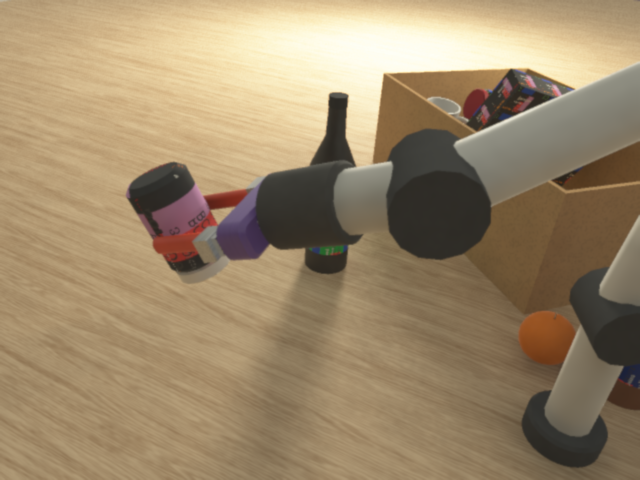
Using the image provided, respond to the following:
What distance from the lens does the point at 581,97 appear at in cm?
37.6

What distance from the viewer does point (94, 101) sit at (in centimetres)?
157.2

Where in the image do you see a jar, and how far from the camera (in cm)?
(175, 214), 50.0 cm

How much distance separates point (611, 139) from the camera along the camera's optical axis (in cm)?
37.4

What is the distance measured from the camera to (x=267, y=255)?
0.951 metres

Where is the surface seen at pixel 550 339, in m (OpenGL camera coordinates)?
(0.313, -0.135, -0.720)

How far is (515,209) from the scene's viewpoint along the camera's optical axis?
2.750 ft

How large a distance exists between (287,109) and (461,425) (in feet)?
3.849

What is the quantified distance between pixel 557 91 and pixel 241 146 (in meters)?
0.741

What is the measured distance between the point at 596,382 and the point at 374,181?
1.210ft

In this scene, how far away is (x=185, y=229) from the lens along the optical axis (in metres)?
0.508

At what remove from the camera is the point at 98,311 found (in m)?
0.800

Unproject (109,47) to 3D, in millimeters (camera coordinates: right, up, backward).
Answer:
(-836, 765, -2106)

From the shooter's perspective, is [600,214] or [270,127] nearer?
[600,214]

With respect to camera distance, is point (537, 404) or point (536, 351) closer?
point (537, 404)

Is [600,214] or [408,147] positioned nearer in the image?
[408,147]

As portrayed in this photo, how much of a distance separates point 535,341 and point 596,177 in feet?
1.975

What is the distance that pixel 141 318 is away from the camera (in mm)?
793
